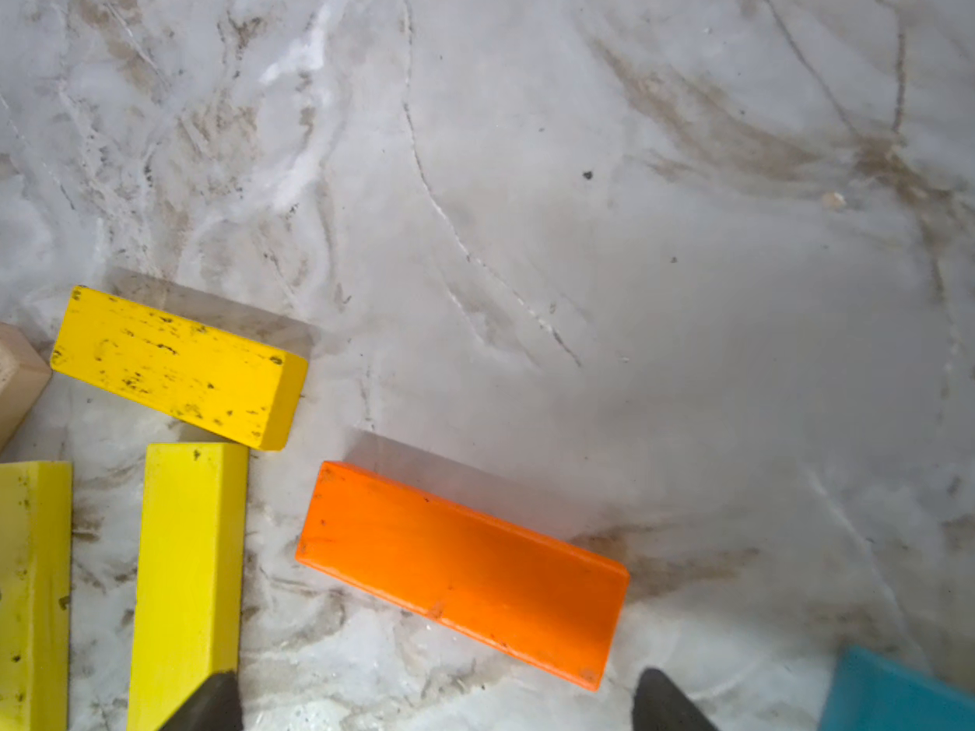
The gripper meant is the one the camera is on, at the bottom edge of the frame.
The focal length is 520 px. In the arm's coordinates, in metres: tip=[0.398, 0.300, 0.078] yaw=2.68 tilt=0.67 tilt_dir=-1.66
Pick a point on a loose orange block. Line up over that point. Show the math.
Loose orange block: pixel (462, 570)
Spot straight below the gripper: (486, 638)
Offset right in the image ≈ -0.007 m
Offset up in the image ≈ 0.016 m
Image right, in the arm's axes = (cos(yaw), sin(yaw)) = (cos(2.68), sin(2.68)) = (-0.895, 0.445)
Image up, in the arm's axes = (-sin(yaw), cos(yaw)) = (-0.445, -0.895)
Move = offset right × image right + offset up × image up = -0.007 × (-0.895, 0.445) + 0.016 × (-0.445, -0.895) = (-0.001, -0.017) m
New position = tip + move = (0.398, 0.300) + (-0.001, -0.017) = (0.397, 0.283) m
Length of the move = √((-0.001)² + (-0.017)²) = 0.017 m
Lined up before the move (within 0.02 m)? 0.017 < 0.02, so yes
